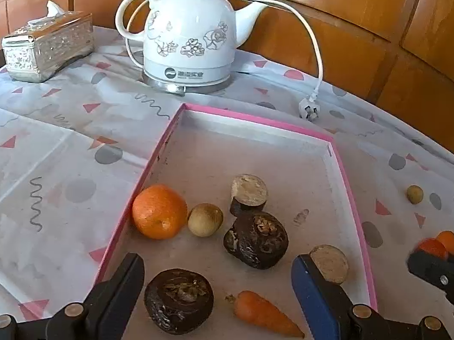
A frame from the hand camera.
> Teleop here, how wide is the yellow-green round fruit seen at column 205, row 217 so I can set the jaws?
2.4 centimeters
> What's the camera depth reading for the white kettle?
31.8 centimeters
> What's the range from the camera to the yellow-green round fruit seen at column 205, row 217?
19.2 centimeters
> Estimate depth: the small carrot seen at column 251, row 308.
15.3 centimeters
